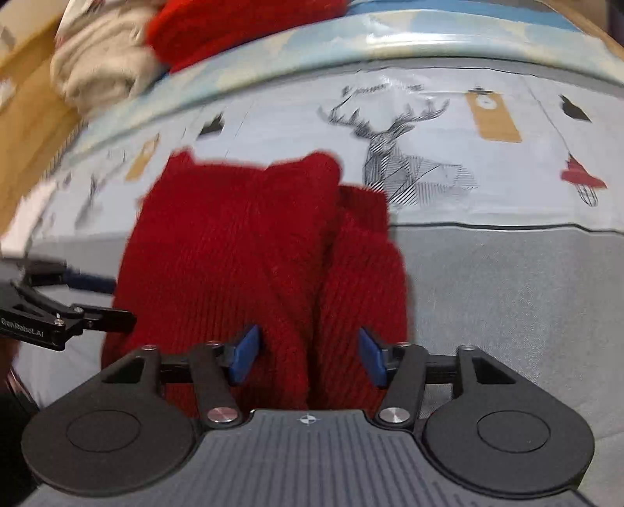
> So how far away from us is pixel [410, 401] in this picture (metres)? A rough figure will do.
Approx. 0.06 m.
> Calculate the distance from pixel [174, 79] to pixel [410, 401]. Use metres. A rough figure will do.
Approx. 0.97 m.
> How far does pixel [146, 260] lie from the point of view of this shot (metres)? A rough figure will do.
Approx. 0.20 m.
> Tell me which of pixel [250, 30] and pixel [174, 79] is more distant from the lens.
Pixel [174, 79].
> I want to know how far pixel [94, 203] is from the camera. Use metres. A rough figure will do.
Approx. 0.49 m.
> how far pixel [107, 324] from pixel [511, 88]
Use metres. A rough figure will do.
Approx. 0.57 m.
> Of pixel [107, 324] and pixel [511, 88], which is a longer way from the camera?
Pixel [511, 88].
